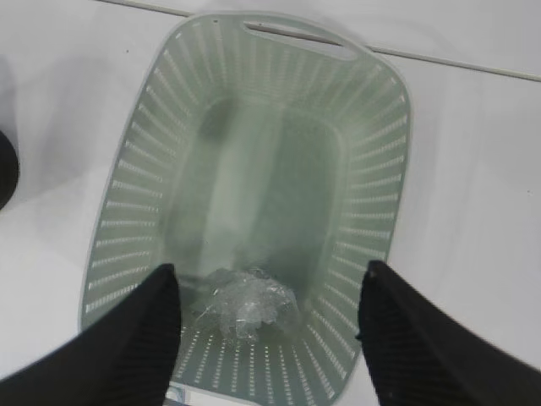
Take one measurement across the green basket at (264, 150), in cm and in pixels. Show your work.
Physical span ≈ 15.9 cm
Edge pixels: (114, 166), (390, 244)
Span in the image = sqrt((390 - 114)^2 + (244 - 166)^2) = 287 px
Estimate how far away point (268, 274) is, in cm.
31.1
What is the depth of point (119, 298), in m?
0.258
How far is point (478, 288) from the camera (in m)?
0.317
